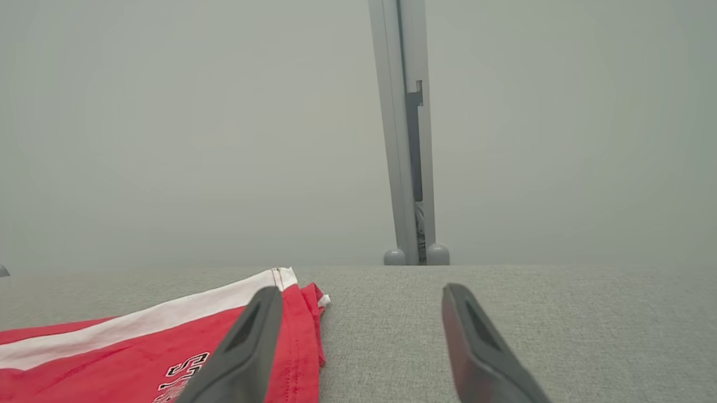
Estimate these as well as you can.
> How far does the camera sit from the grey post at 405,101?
~621 mm.
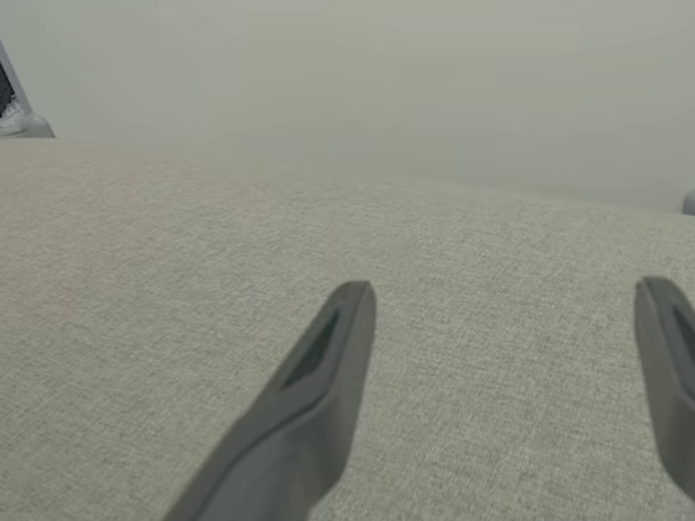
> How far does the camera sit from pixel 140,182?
~451 mm.
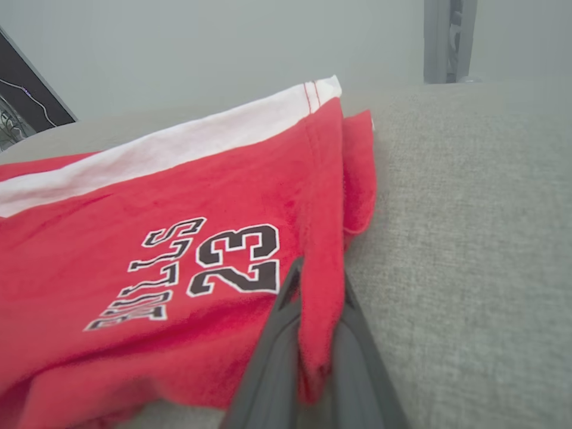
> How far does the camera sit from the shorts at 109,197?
~169 mm.
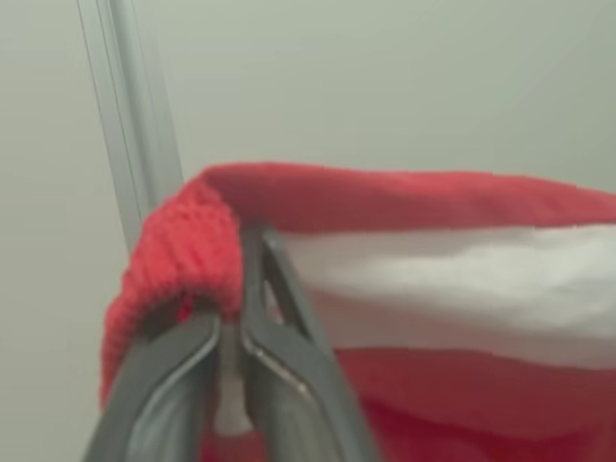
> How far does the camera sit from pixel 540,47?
~942 mm.
